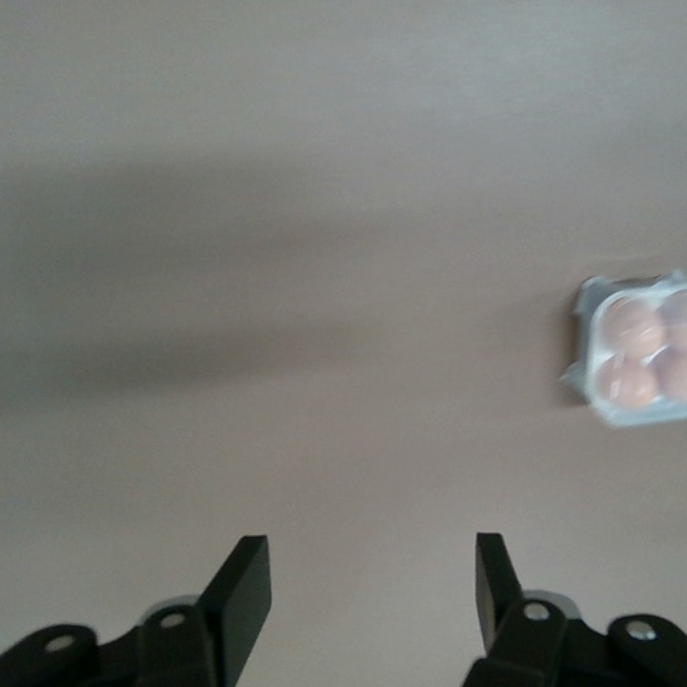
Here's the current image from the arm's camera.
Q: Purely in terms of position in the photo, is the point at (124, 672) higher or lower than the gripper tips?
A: Lower
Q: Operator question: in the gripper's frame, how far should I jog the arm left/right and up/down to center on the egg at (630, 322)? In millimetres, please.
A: Right: 167 mm, up: 61 mm
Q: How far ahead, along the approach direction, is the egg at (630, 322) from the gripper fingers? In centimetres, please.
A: Roughly 23.4 cm
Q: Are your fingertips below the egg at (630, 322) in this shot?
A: Yes
